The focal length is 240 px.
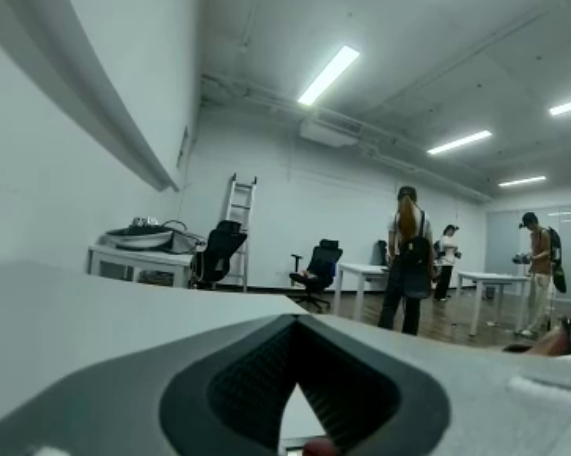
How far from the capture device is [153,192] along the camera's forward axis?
2305 mm

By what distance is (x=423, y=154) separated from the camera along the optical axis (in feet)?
15.543

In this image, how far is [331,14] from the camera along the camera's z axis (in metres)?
1.843

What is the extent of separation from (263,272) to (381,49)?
11.589ft

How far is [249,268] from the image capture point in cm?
366.4

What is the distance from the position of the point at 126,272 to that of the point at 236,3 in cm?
275.2

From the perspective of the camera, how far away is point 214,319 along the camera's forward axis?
617mm

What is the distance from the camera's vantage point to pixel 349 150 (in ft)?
14.338

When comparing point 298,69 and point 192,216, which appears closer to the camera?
point 298,69

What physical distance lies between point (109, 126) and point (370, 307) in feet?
12.400

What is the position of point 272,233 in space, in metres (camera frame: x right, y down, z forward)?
(-0.202, 0.091, 3.811)

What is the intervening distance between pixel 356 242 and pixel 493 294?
3.582 meters

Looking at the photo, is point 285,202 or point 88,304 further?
point 285,202

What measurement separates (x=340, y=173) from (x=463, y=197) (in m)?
4.197

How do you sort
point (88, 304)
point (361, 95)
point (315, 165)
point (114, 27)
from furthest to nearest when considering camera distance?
point (315, 165) → point (361, 95) → point (114, 27) → point (88, 304)

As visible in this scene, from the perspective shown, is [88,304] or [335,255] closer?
[88,304]

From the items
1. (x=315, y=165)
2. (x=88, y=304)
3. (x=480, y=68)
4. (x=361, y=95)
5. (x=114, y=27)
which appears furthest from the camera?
(x=315, y=165)

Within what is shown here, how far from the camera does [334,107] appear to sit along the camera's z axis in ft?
12.076

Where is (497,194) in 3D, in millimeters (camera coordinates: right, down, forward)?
(5961, -771, 5261)

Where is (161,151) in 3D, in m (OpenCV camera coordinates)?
(-1.040, -0.612, 1.777)

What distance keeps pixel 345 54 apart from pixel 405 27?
33.36 inches

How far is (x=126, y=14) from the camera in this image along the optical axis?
59.4cm

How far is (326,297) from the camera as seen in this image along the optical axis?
154.66 inches
